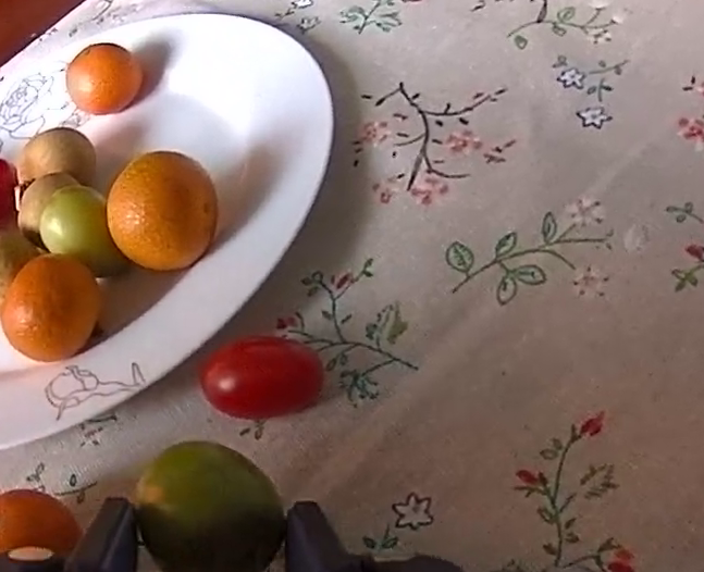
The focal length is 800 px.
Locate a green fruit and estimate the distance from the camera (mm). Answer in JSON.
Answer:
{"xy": [210, 518], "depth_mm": 128}

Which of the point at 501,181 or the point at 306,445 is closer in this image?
the point at 306,445

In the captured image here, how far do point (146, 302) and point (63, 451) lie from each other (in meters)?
0.049

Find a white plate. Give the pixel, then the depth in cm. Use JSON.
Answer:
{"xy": [273, 110], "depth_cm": 26.4}

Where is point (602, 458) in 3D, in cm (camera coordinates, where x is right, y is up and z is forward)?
(5.6, -3.7, 17.0)

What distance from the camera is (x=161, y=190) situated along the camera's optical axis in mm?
219

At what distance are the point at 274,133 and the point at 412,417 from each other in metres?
0.110

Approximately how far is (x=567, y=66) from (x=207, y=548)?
18.7 centimetres

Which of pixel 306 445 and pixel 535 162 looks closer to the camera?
pixel 306 445

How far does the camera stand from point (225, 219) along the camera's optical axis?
0.241m

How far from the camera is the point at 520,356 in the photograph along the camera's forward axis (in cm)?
19.2

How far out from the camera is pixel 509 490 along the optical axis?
6.77 inches

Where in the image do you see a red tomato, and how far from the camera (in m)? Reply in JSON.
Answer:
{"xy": [259, 376], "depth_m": 0.193}

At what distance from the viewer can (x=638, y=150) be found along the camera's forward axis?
0.218 metres

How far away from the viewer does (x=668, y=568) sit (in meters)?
0.150

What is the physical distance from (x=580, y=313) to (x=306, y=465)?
0.076 meters

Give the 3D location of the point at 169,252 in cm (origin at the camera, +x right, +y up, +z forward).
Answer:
(-5.1, 0.9, 22.2)

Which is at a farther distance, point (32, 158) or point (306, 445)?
point (32, 158)

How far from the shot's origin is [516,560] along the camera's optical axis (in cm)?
16.1

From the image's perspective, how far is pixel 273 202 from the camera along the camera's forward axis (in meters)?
0.234
